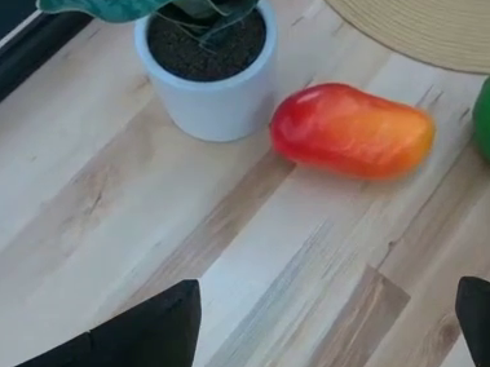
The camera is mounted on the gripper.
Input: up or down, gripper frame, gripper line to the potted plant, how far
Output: 0.082 m up
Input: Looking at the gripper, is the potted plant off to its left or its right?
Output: left
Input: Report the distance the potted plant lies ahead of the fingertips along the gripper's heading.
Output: around 0.181 m
